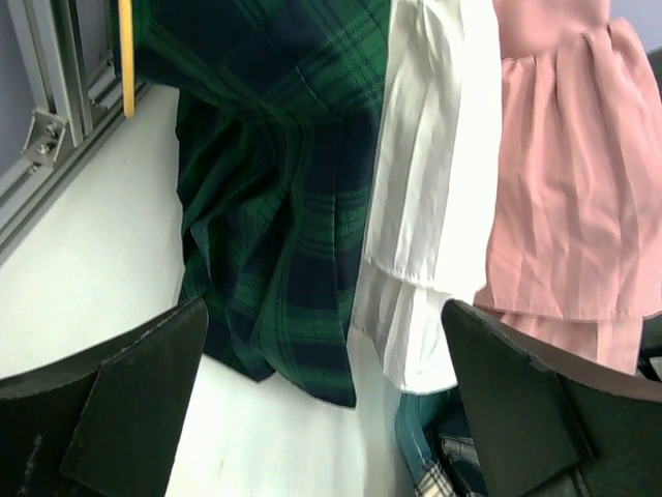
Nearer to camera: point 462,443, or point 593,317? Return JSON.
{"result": "point 593,317"}
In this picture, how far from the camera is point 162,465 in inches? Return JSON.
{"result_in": 4.3}
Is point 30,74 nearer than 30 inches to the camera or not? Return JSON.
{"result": true}
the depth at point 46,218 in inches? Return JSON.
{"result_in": 18.0}
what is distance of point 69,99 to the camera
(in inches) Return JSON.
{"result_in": 16.9}
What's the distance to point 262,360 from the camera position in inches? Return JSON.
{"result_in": 15.9}
